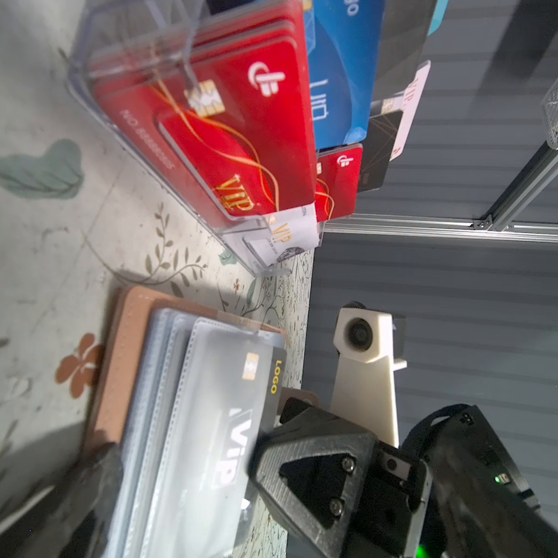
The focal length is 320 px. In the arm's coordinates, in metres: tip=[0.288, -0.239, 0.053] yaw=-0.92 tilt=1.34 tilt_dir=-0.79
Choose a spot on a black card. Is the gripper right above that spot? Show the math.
Black card: pixel (275, 385)
Spot straight below the gripper: (151, 435)
Gap right in the picture ≈ 0.063 m
Gap up in the picture ≈ -0.024 m (measured in the arm's xy plane; from this camera angle, the point appears above the landing spot)
Picture right, in the arm's axes = (cos(yaw), sin(yaw)) = (cos(-0.92), sin(-0.92)) = (0.606, -0.796)
Picture up, in the arm's axes = (-sin(yaw), cos(yaw)) = (0.796, 0.606)
Move = gap right * picture right + gap up * picture up = 0.063 * (0.606, -0.796) + (-0.024) * (0.796, 0.606) = (0.019, -0.065) m
Target = tip + move = (0.288, -0.239) + (0.019, -0.065) = (0.307, -0.304) m
Length of the move = sqrt(0.019^2 + (-0.065)^2) = 0.068 m
Lined up (within 0.02 m)? 0.068 >= 0.02, so no
